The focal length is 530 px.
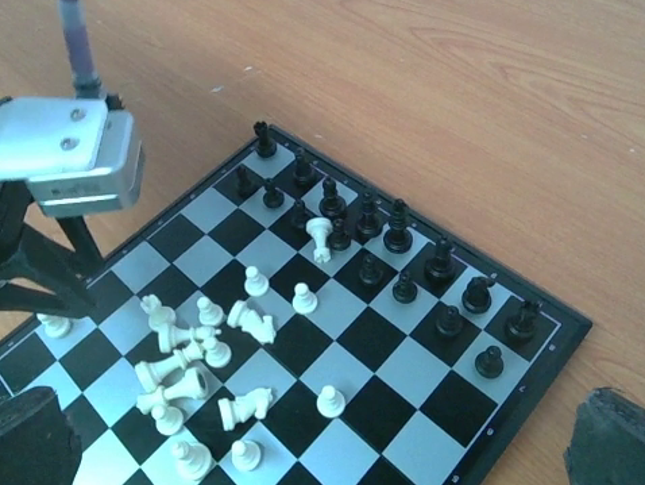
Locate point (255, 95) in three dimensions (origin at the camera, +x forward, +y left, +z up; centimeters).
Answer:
(48.7, 6.2, 13.7)

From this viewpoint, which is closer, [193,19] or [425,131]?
[425,131]

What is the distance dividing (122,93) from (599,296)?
0.45m

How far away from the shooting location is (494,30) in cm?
50.3

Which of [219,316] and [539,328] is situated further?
[219,316]

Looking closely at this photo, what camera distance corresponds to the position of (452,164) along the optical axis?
416mm

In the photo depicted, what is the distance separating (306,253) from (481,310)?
11.9cm

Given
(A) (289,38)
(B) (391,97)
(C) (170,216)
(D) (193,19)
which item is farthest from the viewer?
(D) (193,19)

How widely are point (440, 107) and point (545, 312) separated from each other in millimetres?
207

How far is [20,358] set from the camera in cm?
34.1

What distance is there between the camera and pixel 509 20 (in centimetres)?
50.8

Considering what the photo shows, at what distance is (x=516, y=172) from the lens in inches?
15.94

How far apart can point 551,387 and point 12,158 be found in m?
0.30

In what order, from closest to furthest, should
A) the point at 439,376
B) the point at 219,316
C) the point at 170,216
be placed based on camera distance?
the point at 439,376 < the point at 219,316 < the point at 170,216

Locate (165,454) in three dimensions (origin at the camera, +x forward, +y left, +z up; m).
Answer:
(0.298, 0.089, -0.119)

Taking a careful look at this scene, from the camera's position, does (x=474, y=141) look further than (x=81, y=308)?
Yes

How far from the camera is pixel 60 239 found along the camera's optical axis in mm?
413

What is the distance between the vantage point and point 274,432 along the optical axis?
299 mm

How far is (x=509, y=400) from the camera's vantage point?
11.68 inches

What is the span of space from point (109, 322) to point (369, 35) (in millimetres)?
361

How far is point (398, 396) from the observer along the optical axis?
0.30 meters

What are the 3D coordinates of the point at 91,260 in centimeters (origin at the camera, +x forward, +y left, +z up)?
(30.7, 13.6, -1.0)

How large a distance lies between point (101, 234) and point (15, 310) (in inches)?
5.97
